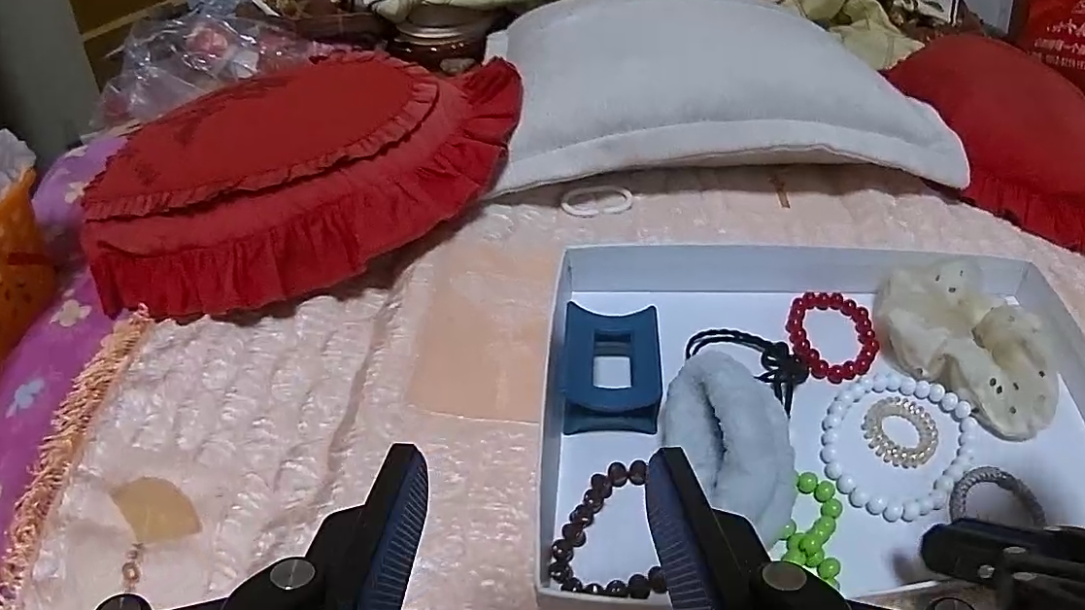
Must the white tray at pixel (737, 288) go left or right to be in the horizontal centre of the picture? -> Left.
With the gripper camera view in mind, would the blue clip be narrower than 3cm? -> No.
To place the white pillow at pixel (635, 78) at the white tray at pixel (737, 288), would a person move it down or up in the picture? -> Down.
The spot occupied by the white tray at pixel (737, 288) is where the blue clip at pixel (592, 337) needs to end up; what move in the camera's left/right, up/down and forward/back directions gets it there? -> 9.8cm right, then 2.9cm up, then 5.4cm forward.
